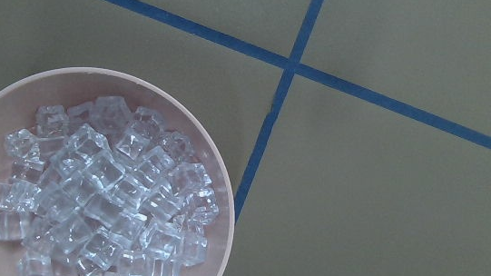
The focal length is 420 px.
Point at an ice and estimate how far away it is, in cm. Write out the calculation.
Pixel: (7, 225)
Edges: (9, 211), (9, 241)
Size in the image = 241 - 211 = 30 px
Real size ≈ 2.3 cm
Depth = focal length * real size / size in the image = 420 * 2.3 / 30 = 32.2 cm
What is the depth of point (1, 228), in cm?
32.8
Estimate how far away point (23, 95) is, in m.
0.291
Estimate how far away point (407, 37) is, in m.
0.369
